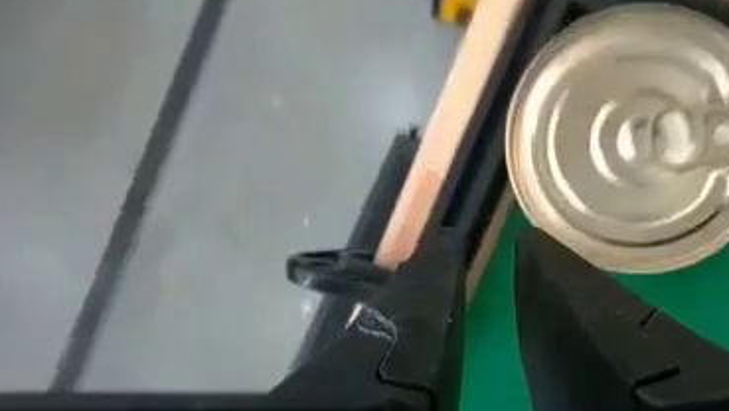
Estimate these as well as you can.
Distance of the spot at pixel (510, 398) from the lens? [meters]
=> Somewhere near 0.275 meters.
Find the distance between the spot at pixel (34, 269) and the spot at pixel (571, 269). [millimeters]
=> Close to 1934 millimeters.
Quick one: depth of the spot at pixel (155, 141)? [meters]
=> Approximately 1.579 meters.
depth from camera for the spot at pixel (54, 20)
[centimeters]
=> About 180.6 centimeters from the camera.
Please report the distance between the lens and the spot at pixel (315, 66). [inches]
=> Somewhere near 52.4 inches.
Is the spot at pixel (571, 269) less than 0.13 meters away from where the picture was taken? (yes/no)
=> Yes
